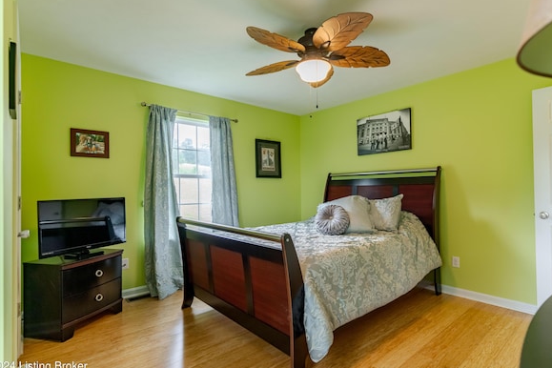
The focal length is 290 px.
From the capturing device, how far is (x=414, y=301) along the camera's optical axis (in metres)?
2.91

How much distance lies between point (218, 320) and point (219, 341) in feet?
1.19

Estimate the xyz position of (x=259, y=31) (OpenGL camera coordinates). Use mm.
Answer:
(-97, 935, -1751)

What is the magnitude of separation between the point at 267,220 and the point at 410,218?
2.09 meters

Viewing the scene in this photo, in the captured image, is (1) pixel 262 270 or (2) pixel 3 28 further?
(1) pixel 262 270

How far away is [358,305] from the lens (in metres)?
2.00

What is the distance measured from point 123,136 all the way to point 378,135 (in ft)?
9.99

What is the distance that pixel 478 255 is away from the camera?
2.90 m

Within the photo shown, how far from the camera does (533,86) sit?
8.29 feet

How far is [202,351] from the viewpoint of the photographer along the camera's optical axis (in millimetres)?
2121

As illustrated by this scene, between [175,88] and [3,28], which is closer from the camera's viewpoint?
[3,28]

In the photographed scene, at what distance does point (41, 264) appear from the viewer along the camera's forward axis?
2370 mm

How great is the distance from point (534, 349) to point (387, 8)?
6.90 ft

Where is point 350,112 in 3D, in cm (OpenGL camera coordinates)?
(107, 102, -406)

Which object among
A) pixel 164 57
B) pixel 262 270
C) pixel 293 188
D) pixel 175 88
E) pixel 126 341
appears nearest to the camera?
pixel 262 270

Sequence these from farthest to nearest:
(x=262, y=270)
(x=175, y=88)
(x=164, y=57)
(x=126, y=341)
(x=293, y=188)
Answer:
1. (x=293, y=188)
2. (x=175, y=88)
3. (x=164, y=57)
4. (x=126, y=341)
5. (x=262, y=270)

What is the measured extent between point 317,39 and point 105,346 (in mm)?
2712

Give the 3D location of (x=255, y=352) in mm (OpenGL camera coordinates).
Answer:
(-149, -1220, -2092)

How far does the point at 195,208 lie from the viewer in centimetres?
379

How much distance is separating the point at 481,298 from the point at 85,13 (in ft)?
14.0

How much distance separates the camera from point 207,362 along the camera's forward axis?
1.98 meters

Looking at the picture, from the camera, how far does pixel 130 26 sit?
87.3 inches

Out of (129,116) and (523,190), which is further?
(129,116)
